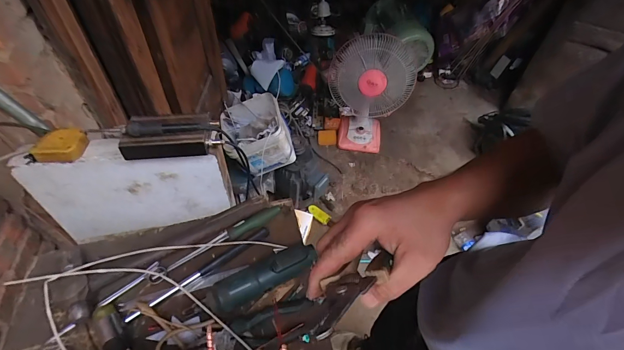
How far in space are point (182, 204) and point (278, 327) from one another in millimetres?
336

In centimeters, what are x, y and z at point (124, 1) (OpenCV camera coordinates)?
(-44.7, -41.6, 75.4)

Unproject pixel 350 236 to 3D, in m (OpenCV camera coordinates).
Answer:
(0.031, 0.049, 0.263)

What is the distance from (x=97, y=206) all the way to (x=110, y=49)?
1.397 feet

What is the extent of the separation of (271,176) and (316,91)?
778 mm

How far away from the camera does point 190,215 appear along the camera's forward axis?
719 mm

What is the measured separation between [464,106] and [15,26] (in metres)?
2.012

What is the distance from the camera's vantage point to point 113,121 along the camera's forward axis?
0.882 m

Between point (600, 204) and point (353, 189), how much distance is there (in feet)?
4.499

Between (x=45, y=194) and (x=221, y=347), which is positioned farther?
(x=45, y=194)

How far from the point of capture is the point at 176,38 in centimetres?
102.2

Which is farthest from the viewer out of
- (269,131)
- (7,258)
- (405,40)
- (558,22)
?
(405,40)

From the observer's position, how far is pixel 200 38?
1.266m

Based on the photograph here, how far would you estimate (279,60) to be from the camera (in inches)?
68.28

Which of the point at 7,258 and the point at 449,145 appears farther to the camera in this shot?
the point at 449,145

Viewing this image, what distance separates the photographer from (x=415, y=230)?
0.261 meters

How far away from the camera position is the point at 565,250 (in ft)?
0.725

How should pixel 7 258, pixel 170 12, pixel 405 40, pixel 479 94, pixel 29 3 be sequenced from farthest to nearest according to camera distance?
pixel 479 94 > pixel 405 40 > pixel 170 12 > pixel 7 258 > pixel 29 3

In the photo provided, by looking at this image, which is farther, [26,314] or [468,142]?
[468,142]

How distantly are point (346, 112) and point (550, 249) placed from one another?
1.649 metres

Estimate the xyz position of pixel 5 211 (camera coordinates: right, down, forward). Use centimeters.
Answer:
(-71.3, 8.5, 75.0)

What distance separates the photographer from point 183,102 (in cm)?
109.3

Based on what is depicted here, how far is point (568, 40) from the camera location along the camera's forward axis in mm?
1513
